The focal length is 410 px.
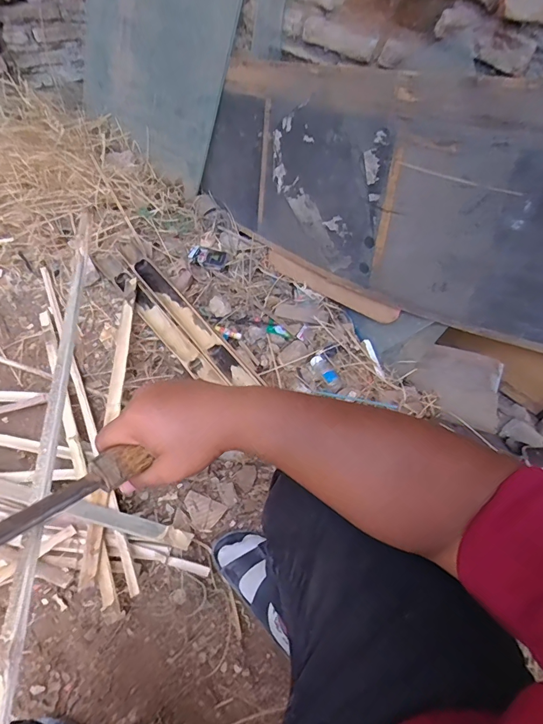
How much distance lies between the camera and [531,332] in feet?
2.75

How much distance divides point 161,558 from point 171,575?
3.4cm

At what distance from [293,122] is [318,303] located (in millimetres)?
440

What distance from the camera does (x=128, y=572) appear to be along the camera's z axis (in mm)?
679

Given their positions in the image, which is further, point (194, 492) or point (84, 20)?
point (84, 20)

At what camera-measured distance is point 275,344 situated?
1.07 metres

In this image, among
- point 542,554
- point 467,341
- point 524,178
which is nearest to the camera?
point 542,554

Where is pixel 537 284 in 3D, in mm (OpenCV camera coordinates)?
(503, -147, 774)

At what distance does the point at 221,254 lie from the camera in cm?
120.8

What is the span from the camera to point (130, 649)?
67.5 centimetres

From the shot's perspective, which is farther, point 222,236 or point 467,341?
point 222,236

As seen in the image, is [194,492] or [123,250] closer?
[194,492]

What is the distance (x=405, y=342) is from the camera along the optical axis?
1001mm

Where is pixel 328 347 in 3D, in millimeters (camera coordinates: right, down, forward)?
(148, -38, 1054)

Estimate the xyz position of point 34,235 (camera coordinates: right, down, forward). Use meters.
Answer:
(-0.708, -0.378, 1.226)

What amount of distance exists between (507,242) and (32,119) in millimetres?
1515

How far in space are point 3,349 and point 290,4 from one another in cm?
112.2

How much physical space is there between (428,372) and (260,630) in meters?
0.64

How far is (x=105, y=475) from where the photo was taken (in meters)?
0.33

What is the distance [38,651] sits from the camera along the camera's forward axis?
67.8 centimetres

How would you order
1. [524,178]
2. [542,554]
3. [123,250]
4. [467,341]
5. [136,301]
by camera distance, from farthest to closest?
[123,250] > [136,301] > [467,341] > [524,178] > [542,554]

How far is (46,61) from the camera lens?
5.200 feet

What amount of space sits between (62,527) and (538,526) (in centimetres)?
75.3
